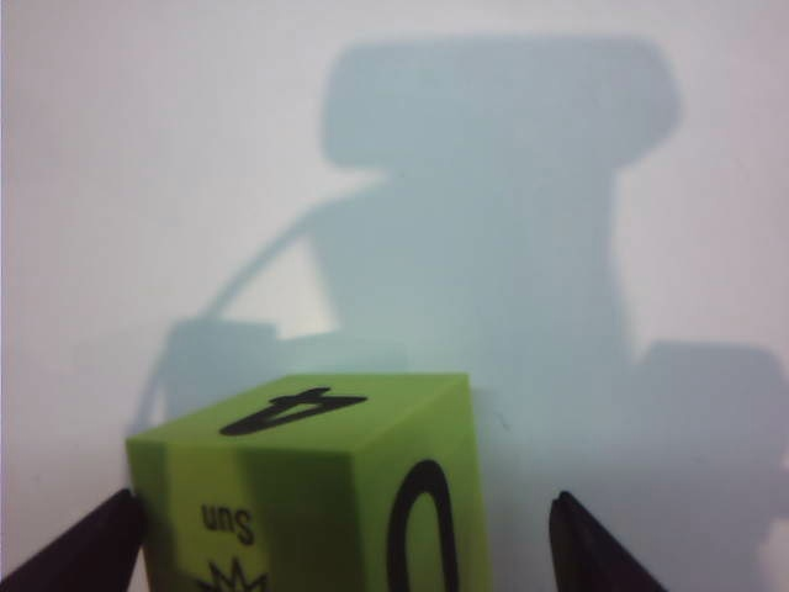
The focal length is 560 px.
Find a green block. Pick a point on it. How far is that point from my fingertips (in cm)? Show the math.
Where the fingertips would meet: pixel (349, 512), depth: about 9.6 cm
Green block: pixel (333, 481), depth: about 8.5 cm
Forward = object depth - fingertip depth = 8.5 - 9.6 = -1.1 cm
Right of the fingertips: about -0.1 cm
Down from the fingertips: about -0.9 cm
Distance = sqrt(forward^2 + right^2 + down^2) = sqrt((-1.1)^2 + (-0.1)^2 + (-0.9)^2) = 1.4 cm
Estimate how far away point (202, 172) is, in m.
0.147
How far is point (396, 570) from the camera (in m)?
0.093
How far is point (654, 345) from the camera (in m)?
0.137
